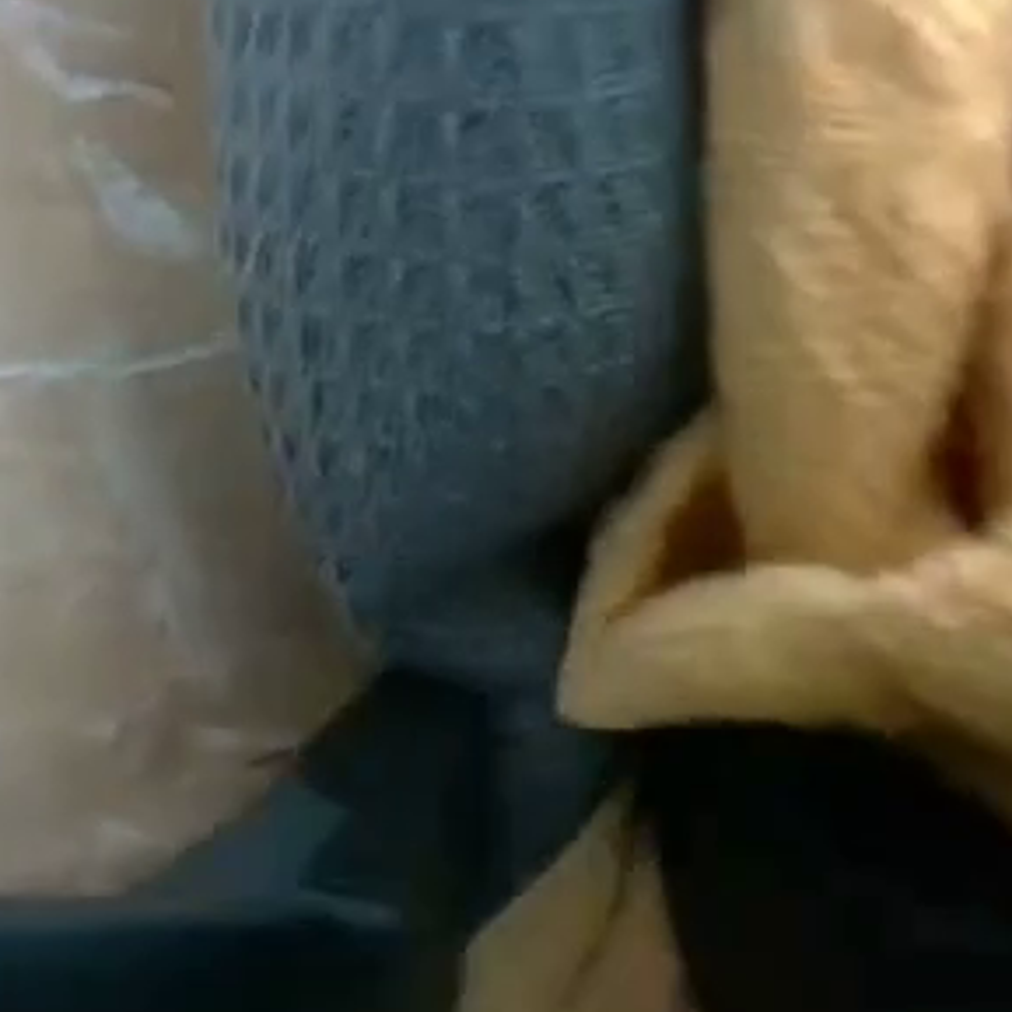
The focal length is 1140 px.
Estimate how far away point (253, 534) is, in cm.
9.9
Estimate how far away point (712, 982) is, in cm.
8.2
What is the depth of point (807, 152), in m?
0.075
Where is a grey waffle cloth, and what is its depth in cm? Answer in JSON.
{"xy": [453, 19], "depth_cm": 7.3}
